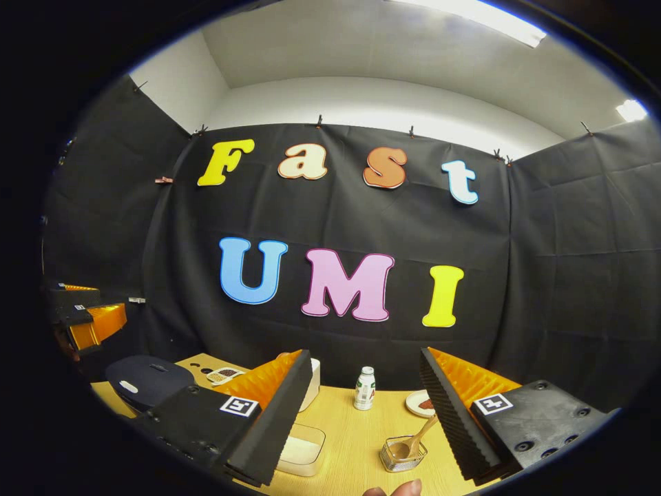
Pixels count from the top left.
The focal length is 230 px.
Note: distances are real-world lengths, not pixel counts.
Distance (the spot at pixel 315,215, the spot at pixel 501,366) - 47.8 inches
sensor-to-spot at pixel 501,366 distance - 26.6 inches
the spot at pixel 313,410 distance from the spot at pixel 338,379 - 11.4 inches
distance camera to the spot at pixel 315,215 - 37.9 inches
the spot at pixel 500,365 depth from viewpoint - 26.9 inches
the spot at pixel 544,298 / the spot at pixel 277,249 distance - 49.2 inches
